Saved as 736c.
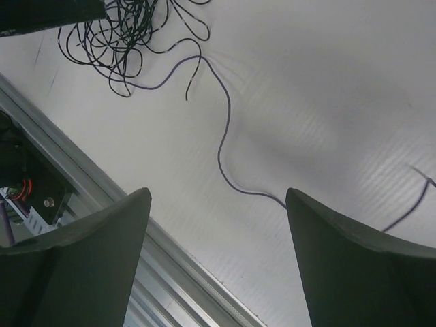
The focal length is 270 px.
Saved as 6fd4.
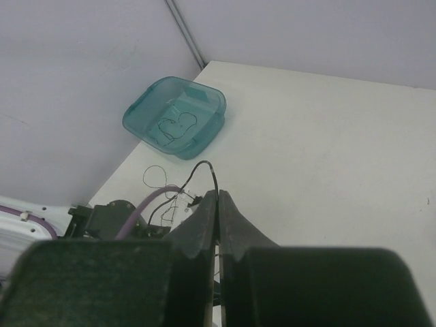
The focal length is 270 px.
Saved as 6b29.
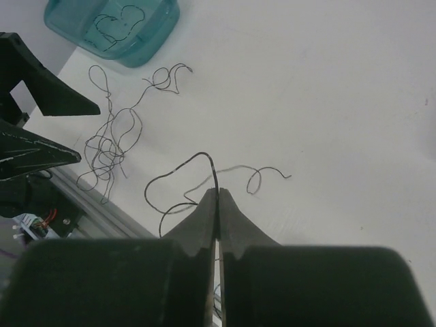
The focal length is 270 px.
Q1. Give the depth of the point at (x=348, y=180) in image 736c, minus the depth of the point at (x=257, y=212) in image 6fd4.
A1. -40.8 cm

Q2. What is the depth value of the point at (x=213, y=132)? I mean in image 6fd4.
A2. 77.2 cm

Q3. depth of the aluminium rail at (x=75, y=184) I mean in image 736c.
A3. 33.2 cm

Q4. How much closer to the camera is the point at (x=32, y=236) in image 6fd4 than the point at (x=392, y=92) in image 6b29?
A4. 6.9 cm

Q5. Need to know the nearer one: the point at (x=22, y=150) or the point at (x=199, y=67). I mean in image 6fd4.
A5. the point at (x=22, y=150)

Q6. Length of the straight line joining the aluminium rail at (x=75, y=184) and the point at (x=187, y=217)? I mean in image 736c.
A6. 16.2 cm

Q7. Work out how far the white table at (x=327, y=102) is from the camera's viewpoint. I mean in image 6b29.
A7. 46.5 cm

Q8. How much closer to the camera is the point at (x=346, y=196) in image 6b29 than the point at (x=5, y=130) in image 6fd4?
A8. 28.5 cm

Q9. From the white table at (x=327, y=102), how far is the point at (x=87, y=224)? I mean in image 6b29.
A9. 52.4 cm

